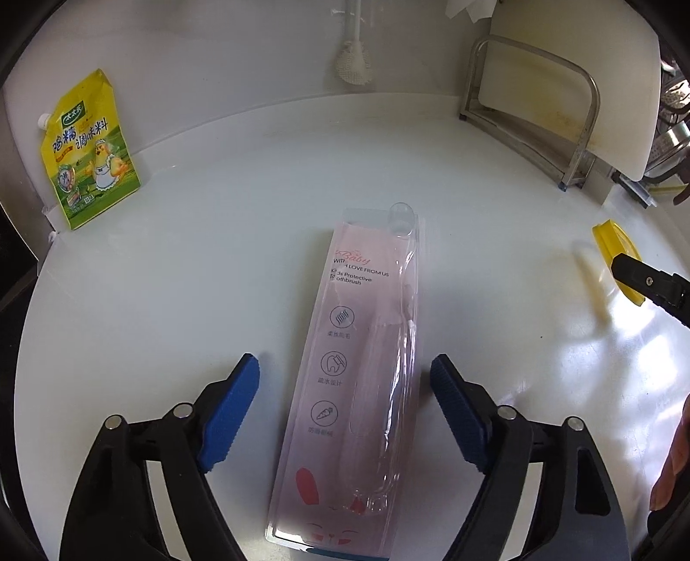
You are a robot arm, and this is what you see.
I'd like the distance from the camera to pixel (471, 214). [m]
Answer:
0.195 metres.
I want the depth gap: how far behind pixel (416, 492) is pixel (130, 208) in m?
Answer:
0.131 metres.
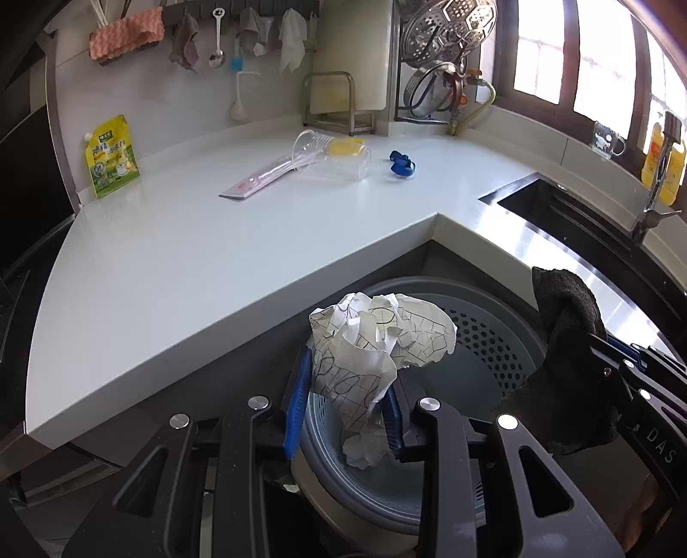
I'd like the distance from the camera to pixel (506, 188). [m]
Answer:
0.374 metres.
I want the depth gap: how far behind pixel (327, 467) is pixel (463, 147) in m?
Answer:
0.413 metres.
